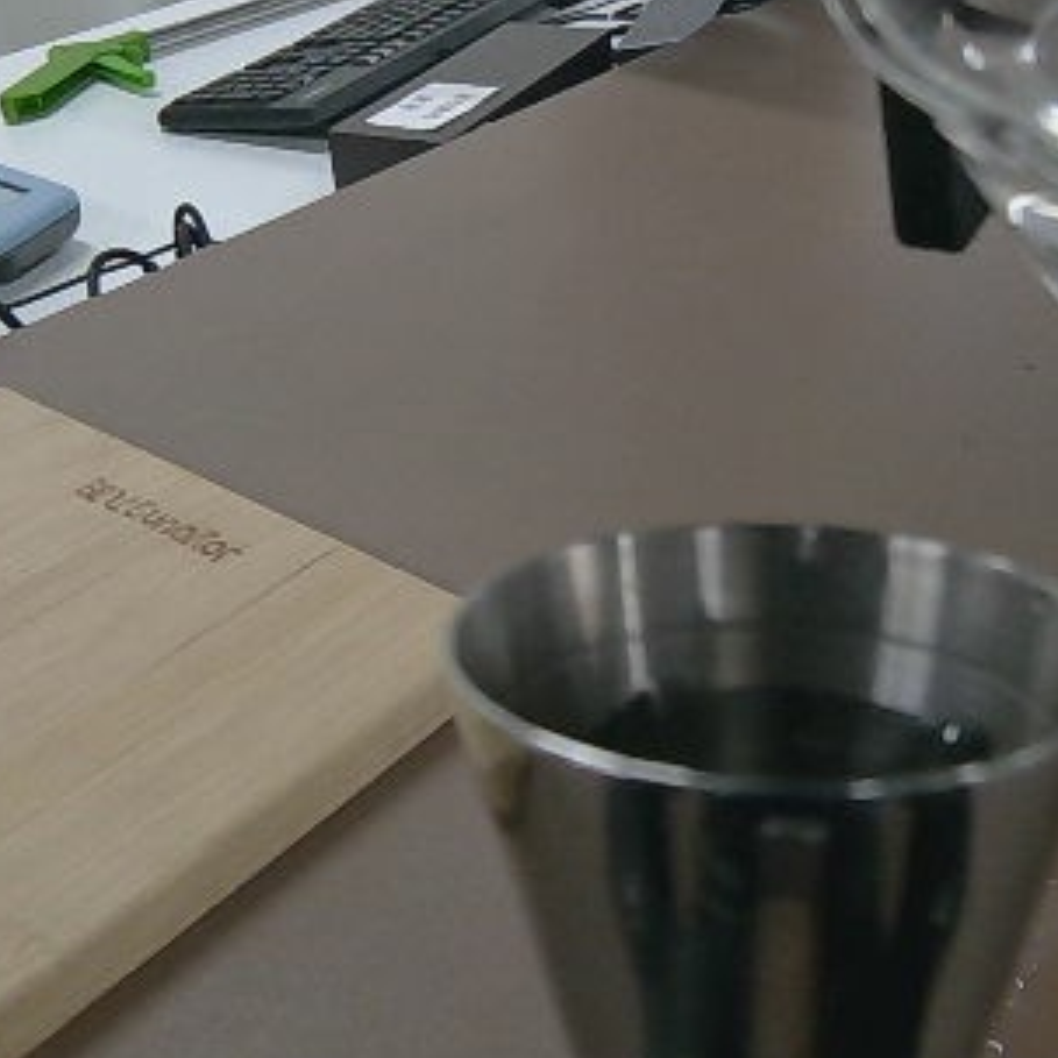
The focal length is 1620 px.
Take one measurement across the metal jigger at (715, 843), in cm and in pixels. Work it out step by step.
Actual span: about 3.8 cm
Endpoints: (508, 843), (1056, 843)
Apparent span = 1056 - 508 = 548 px
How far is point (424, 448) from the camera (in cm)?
54.1
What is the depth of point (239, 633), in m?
0.43
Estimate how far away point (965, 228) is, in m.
0.17
